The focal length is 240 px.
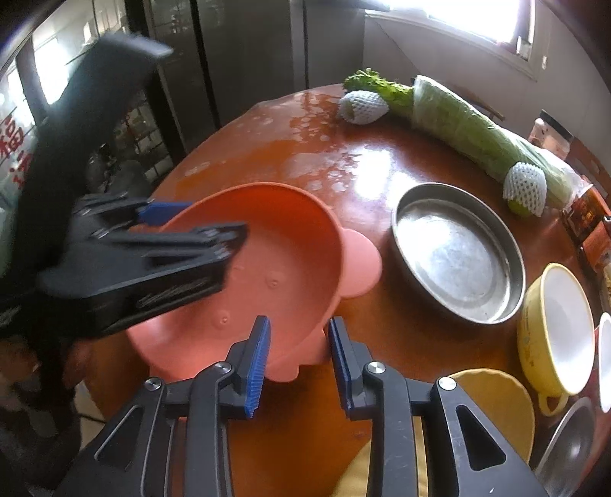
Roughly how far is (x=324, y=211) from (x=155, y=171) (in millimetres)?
1695

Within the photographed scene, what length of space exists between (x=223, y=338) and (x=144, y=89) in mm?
1692

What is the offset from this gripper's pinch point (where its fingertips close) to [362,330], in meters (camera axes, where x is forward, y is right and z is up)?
(0.014, 0.038, -0.008)

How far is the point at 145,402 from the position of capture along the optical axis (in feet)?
0.169

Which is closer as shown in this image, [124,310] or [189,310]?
[124,310]

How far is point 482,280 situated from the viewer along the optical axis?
15.7cm

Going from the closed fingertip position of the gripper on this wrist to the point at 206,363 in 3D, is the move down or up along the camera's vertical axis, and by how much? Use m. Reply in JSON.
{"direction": "down", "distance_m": 0.022}

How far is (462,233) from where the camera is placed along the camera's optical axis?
0.183 meters

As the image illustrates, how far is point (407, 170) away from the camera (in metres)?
0.232

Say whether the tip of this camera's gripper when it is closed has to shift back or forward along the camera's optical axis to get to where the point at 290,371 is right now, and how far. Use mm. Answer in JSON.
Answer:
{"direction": "back", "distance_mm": 31}

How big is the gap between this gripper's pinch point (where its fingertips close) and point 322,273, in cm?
3.4

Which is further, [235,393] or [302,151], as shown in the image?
[302,151]

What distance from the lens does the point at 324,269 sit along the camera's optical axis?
0.142 metres

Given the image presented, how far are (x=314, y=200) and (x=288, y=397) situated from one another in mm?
125

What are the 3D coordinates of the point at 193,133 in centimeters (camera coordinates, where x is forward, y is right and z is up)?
(115.4, -64.4, 76.1)

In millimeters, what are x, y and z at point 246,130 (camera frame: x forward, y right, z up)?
(286, -77, 182)

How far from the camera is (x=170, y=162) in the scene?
1435 mm

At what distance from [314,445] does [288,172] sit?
232 mm

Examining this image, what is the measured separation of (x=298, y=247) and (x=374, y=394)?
10.8 centimetres

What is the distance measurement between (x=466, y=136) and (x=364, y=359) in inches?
12.43

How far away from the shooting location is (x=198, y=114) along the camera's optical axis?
0.995m

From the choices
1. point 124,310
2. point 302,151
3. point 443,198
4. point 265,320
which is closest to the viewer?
point 124,310

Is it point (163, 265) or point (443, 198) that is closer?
point (163, 265)

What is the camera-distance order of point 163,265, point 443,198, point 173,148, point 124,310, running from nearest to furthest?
point 124,310 → point 163,265 → point 443,198 → point 173,148

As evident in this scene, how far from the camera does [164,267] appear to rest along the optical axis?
0.245ft

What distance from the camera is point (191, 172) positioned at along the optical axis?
238 mm

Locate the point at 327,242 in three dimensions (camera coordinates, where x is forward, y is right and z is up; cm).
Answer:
(14.6, 1.6, 1.2)
